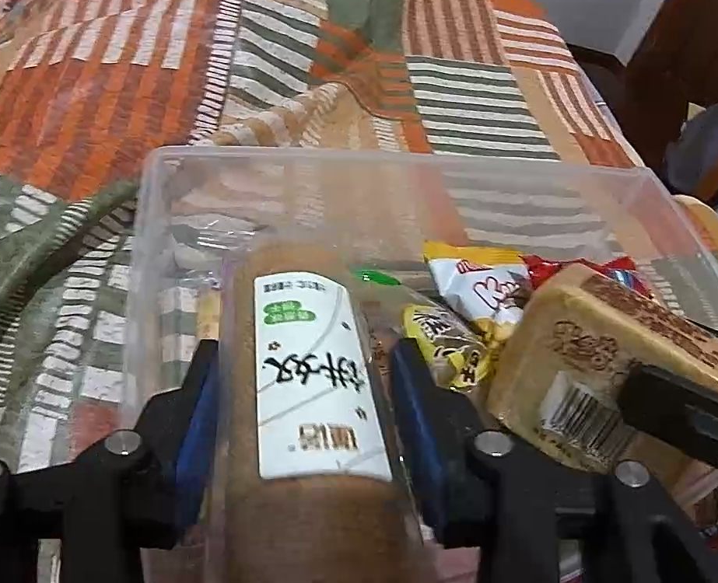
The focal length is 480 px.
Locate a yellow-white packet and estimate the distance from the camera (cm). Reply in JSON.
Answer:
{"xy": [476, 281], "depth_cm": 19.5}

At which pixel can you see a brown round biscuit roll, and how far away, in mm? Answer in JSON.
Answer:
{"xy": [315, 484], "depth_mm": 76}

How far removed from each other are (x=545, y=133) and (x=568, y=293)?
1.124 feet

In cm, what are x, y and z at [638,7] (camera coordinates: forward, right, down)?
(165.0, 134.7, -124.6)

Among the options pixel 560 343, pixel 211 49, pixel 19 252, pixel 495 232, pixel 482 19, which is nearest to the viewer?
pixel 560 343

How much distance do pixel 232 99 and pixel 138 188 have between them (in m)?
0.16

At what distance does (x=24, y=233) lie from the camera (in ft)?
0.53

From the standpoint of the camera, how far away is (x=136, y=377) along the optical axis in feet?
0.35

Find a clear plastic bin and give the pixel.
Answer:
(390, 172)

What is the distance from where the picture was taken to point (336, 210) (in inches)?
7.25

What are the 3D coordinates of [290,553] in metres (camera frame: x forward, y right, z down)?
(0.070, -0.010, 0.043)

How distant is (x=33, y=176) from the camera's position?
0.18 m

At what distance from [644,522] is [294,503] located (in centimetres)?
5.7

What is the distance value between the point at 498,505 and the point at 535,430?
0.08 m

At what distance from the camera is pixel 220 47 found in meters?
0.33

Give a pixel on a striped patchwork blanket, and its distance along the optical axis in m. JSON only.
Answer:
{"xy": [157, 40], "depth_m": 0.306}

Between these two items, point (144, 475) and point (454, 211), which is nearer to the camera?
point (144, 475)

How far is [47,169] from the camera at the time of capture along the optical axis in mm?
188

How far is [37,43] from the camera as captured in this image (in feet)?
0.93

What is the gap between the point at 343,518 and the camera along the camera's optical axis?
0.07m

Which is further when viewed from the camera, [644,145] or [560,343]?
[644,145]
